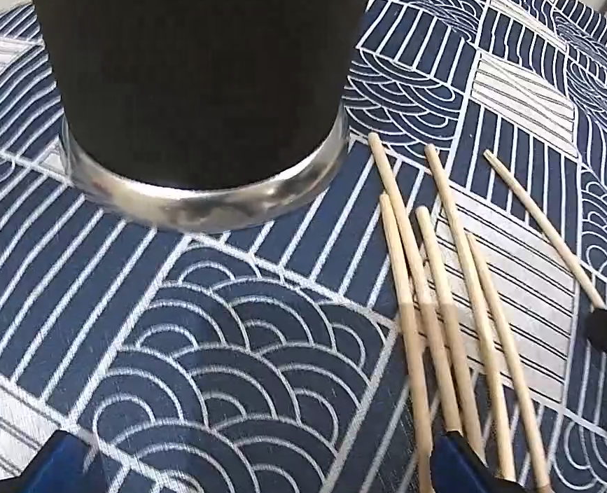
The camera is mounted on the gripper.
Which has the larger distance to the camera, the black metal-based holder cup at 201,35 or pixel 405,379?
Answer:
Pixel 405,379.
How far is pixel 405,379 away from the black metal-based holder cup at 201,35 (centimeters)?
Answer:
11.5 centimeters.
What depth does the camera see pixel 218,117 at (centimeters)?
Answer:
11.6 centimeters.
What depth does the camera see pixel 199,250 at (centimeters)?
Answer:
14.1 centimeters.
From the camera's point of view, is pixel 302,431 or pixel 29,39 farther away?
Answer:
Pixel 29,39.
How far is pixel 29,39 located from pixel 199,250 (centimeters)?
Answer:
18.4 centimeters.
